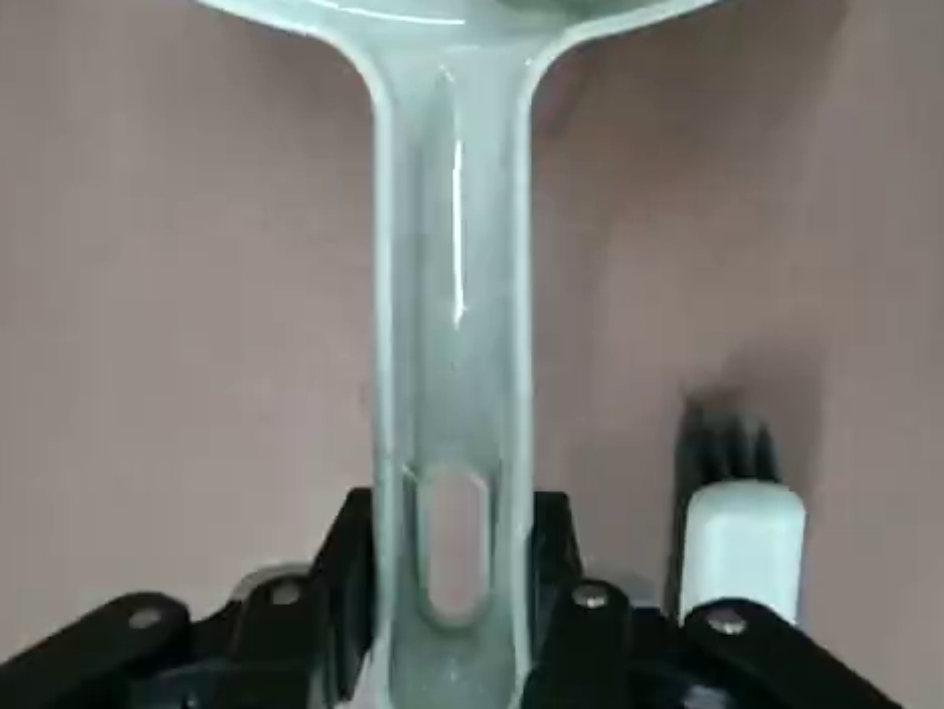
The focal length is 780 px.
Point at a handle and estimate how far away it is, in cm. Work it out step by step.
Location: (451, 109)
Edge pixels: (379, 395), (530, 395)
Span in pixels = 530 − 379 = 151 px
Real span ≈ 2.8 cm
Depth = focal length × real span ÷ span in pixels = 780 × 2.8 ÷ 151 = 14.5 cm
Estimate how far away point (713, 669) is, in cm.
9.6
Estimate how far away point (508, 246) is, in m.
0.153
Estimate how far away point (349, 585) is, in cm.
11.7
